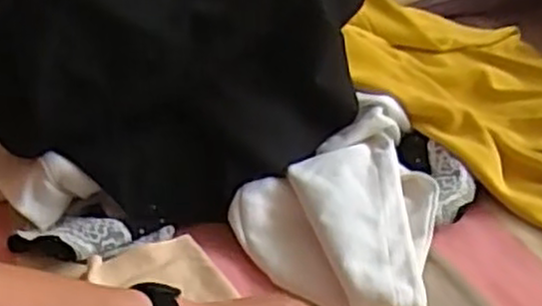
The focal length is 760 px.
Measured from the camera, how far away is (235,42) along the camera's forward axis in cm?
72.7

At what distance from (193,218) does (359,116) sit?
8.22 inches

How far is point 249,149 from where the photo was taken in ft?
2.432

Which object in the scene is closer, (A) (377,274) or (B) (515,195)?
(A) (377,274)

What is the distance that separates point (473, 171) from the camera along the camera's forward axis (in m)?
0.789

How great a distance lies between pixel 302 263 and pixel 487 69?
1.273 ft

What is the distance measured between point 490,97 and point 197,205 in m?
0.391

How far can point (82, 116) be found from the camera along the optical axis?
2.335 ft

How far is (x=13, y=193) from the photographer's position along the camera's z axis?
731 mm

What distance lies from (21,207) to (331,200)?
0.301 metres

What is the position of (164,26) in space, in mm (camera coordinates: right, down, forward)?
(-102, -120, 722)

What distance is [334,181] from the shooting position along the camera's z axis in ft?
2.425

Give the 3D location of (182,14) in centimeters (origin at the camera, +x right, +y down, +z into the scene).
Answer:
(-8.5, -13.1, 72.3)

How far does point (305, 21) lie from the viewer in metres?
0.735

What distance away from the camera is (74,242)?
67.0cm

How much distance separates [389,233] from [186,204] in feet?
0.647

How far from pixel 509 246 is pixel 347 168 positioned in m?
0.165

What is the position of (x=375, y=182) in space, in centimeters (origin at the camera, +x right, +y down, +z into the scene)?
(10.0, 2.9, 74.5)

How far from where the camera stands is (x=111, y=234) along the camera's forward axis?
0.703 metres
